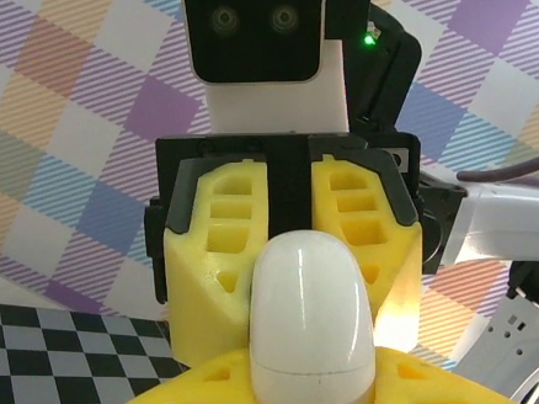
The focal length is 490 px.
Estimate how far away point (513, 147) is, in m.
0.73
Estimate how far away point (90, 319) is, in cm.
60.2
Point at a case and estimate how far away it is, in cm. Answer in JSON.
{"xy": [308, 351], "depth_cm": 7.1}
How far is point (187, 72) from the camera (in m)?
0.70
